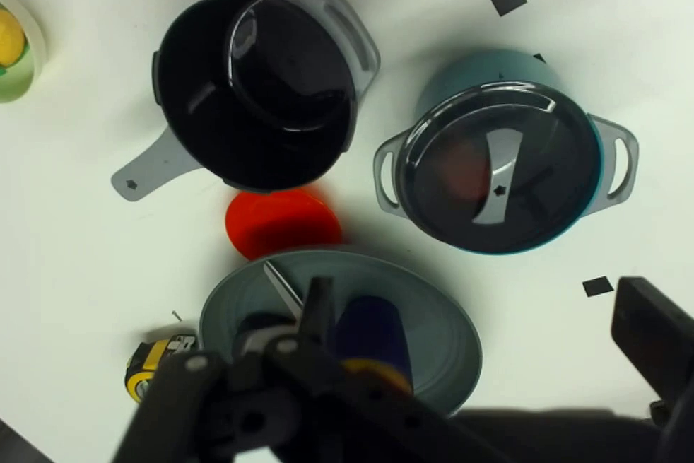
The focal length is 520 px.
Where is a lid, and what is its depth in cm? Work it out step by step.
Position in the image: (499, 171)
Edge pixels: (398, 167), (601, 167)
Size in the image = 601 - 398 = 203 px
Actual size ≈ 11.4 cm
Depth = focal length · actual size / size in the image = 520 · 11.4 / 203 = 29.2 cm
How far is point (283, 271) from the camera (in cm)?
43.8
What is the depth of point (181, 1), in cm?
35.0
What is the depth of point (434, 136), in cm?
28.9
